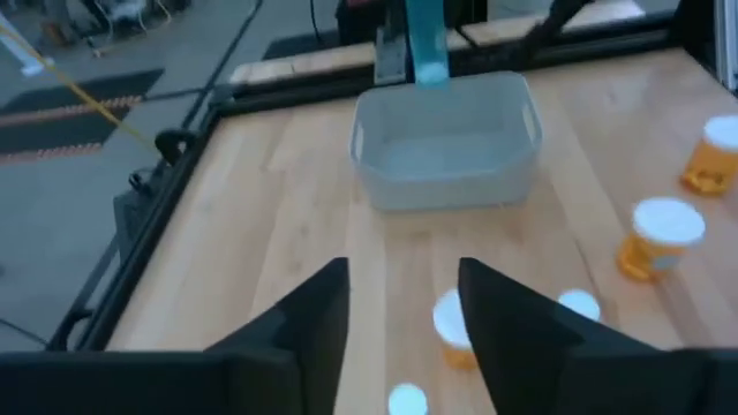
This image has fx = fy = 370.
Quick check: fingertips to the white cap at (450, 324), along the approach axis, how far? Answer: 5.0 inches
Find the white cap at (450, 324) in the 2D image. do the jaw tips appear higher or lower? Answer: higher
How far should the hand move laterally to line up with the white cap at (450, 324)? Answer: 1.8 inches to the right
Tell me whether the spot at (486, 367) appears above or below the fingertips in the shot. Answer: below
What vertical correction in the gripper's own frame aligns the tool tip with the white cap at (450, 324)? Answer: 4.4 inches down
